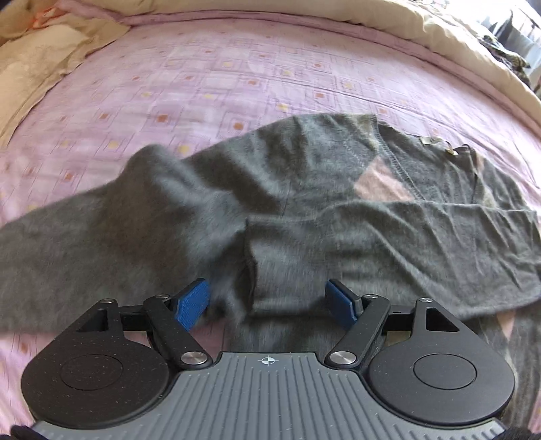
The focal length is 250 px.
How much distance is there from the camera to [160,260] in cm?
16.1

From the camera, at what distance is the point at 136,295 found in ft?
0.499

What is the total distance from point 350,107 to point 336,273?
20.7 cm

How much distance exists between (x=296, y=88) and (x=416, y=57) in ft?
1.280

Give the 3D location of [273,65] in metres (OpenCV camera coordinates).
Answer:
(0.007, -0.220, 0.296)

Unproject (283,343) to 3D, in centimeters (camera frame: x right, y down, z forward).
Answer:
(1.0, 7.4, 14.8)

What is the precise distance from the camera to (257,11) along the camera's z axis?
37.3 centimetres

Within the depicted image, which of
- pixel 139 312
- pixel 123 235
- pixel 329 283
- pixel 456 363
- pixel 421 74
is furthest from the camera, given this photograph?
pixel 421 74

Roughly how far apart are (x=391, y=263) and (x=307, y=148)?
12.2cm

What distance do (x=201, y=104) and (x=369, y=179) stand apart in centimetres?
19.1

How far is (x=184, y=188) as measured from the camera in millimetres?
176

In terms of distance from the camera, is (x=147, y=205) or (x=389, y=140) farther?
(x=389, y=140)

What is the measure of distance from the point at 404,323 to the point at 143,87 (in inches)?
13.87

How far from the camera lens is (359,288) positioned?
16.4cm

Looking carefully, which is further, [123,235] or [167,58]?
[167,58]

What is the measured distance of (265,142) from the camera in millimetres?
215

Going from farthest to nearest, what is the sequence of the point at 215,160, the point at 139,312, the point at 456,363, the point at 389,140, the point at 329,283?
the point at 389,140
the point at 215,160
the point at 329,283
the point at 139,312
the point at 456,363

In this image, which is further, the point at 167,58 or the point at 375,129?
the point at 167,58

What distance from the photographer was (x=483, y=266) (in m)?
0.185

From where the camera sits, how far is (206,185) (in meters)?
0.191

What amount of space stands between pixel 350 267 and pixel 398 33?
547 mm

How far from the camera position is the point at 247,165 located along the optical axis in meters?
0.200

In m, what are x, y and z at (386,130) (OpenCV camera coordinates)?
(0.132, -0.107, 0.244)
